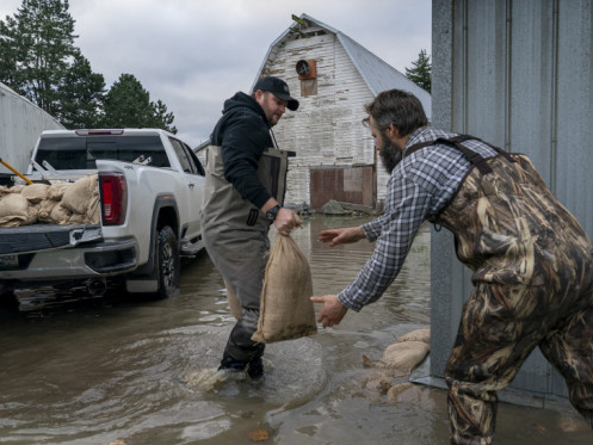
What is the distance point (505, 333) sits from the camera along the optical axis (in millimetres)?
2001

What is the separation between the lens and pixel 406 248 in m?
2.21

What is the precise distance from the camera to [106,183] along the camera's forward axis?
14.4ft

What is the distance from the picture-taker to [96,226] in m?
4.39

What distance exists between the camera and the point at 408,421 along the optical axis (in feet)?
9.58

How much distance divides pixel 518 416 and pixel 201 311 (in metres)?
3.31

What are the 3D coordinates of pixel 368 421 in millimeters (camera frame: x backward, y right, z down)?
(-2904, 399, 1120)

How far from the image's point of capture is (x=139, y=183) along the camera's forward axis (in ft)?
15.9

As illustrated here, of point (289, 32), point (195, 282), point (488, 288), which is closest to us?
point (488, 288)

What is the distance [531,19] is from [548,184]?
3.13ft

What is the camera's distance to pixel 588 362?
6.91ft

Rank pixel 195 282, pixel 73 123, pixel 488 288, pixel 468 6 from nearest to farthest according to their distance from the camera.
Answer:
1. pixel 488 288
2. pixel 468 6
3. pixel 195 282
4. pixel 73 123

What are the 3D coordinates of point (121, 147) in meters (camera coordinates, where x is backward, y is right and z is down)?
(-6.69, -2.35, -1.00)

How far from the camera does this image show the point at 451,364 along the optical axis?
2135mm

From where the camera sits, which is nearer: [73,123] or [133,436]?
[133,436]

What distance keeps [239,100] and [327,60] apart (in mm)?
18605

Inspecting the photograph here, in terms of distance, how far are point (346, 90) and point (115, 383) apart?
18675mm

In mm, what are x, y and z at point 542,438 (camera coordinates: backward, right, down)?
(-2723, 1263, 1114)

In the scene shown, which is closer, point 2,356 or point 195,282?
point 2,356

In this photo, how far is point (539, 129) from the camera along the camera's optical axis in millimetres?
3063

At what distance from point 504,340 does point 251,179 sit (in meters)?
1.64

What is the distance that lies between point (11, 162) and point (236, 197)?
1746 centimetres
